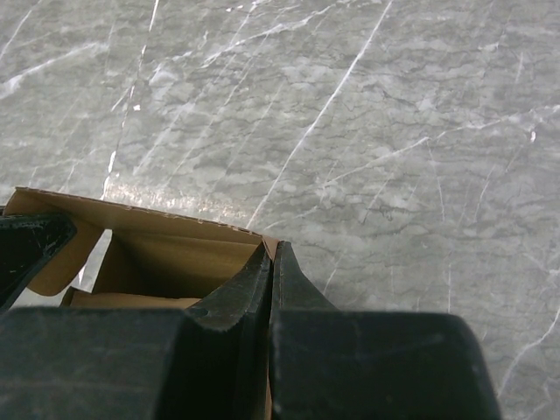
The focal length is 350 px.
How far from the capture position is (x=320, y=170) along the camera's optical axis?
0.908ft

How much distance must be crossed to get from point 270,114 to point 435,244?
0.549 ft

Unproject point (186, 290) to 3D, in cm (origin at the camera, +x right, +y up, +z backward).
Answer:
(-6.1, -5.1, -21.0)

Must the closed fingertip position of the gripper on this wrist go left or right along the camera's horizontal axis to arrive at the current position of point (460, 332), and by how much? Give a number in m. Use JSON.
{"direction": "right", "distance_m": 0.022}

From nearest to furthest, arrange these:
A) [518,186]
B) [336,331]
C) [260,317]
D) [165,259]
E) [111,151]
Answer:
[336,331]
[260,317]
[165,259]
[518,186]
[111,151]

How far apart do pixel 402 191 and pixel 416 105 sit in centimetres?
7.4

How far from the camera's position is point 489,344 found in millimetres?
245

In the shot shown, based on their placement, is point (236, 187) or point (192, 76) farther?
point (192, 76)

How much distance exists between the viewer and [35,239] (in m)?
0.147

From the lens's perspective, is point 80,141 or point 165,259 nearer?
point 165,259

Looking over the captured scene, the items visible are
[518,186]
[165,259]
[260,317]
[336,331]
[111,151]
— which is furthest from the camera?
[111,151]

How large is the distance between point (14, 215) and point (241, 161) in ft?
0.546

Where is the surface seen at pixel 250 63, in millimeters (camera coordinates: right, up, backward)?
(-31, 126, -298)

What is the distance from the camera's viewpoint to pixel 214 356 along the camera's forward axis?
0.155 feet

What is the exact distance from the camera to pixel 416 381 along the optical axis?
3.0 centimetres

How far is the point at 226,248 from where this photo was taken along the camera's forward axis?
0.584 ft

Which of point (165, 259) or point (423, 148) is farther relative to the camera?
point (423, 148)

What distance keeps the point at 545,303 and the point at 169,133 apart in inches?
12.61

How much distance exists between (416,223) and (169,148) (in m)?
0.210

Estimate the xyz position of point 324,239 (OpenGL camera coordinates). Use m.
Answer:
(0.029, -0.024, -0.266)

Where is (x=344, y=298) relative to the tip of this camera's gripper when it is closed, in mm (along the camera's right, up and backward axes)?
(49, -49, -108)

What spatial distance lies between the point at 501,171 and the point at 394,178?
8.4cm

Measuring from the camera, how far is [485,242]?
259mm

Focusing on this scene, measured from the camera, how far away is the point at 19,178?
0.958ft

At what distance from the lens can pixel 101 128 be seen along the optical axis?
29.6 cm

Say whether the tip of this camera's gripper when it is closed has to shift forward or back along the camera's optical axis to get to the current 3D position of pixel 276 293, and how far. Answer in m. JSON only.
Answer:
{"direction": "back", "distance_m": 0.060}

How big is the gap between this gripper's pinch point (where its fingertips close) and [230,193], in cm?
13.8
